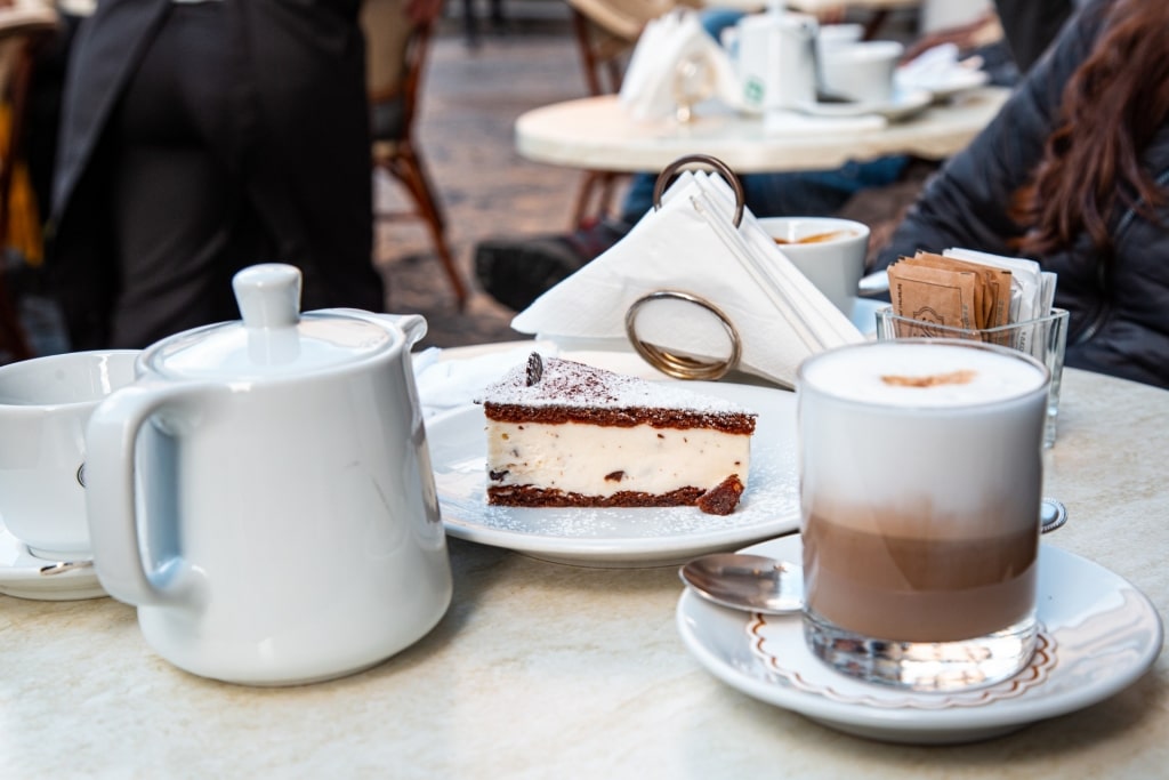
Query: The folded white napkin @ (704,274) length? I need it in cm. A rough figure will do. Just the number.
Result: 15
Query: Before I go further, how long is the glass of latte macchiato @ (920,511)? I need it in cm. A rough figure will do. Just the number.
Result: 10
Query: In this picture, how far from the camera is the white dessert plate @ (623,525)? I need it in cm. A rough figure will do. Just the number.
Result: 74
Query: Longest side of the white saucer @ (1049,686) — how long? I need it in cm. A rough figure will do. Just the number.
Result: 14
